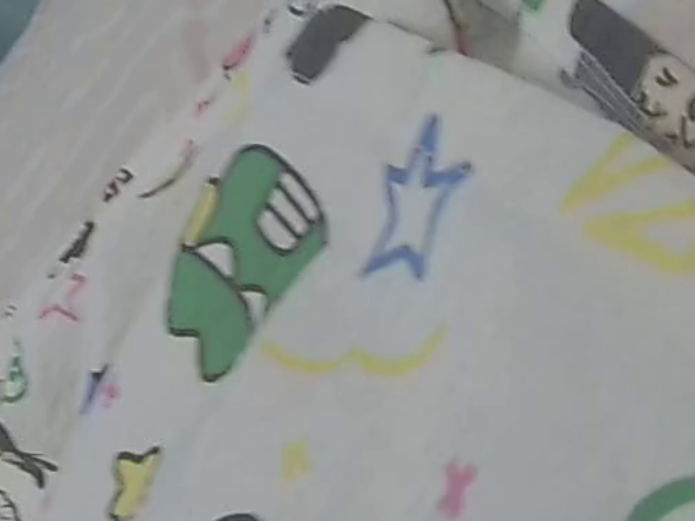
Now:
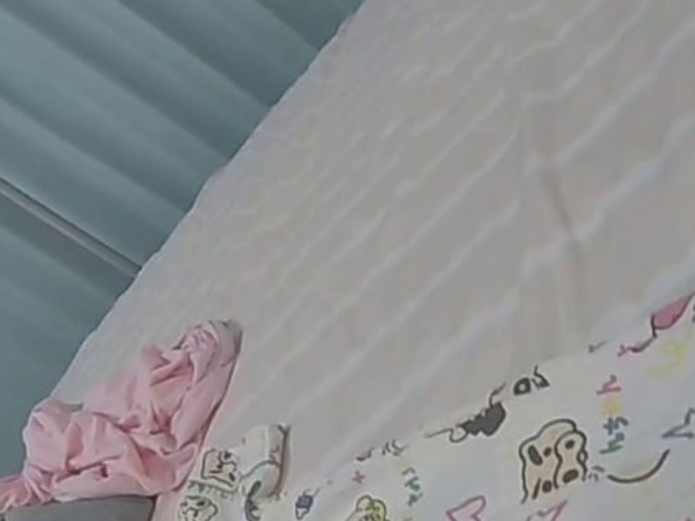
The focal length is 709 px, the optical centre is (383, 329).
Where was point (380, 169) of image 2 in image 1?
[62, 88]
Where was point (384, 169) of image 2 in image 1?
[64, 86]
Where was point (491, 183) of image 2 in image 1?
[146, 62]
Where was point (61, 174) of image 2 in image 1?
out of view
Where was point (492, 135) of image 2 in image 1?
[157, 10]
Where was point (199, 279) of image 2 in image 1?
out of view
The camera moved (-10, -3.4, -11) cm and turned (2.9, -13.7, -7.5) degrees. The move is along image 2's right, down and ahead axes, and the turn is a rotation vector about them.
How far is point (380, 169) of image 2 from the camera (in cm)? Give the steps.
Match in image 1: (62, 88)
Lens distortion: too large to triangulate
Depth ≈ 70.6 cm
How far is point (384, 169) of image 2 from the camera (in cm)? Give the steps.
Match in image 1: (64, 86)
Lens distortion: too large to triangulate
Depth ≈ 69.3 cm
